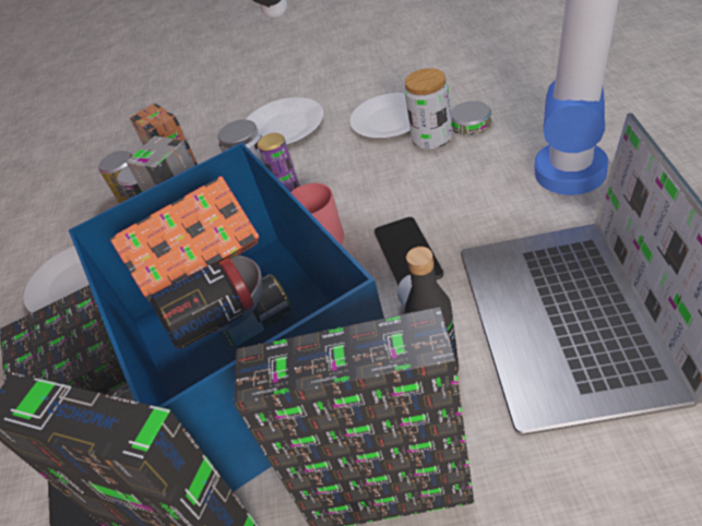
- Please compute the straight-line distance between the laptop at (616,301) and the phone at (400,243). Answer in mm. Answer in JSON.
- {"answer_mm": 355}
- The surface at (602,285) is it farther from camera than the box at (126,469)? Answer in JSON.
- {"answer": true}
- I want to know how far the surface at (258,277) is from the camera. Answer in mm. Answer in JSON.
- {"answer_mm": 921}
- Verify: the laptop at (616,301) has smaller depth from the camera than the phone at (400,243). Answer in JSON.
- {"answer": true}
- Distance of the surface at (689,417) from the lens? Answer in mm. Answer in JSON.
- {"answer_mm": 768}
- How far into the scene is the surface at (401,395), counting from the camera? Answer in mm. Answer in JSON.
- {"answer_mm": 564}
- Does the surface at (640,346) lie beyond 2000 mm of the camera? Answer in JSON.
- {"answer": false}
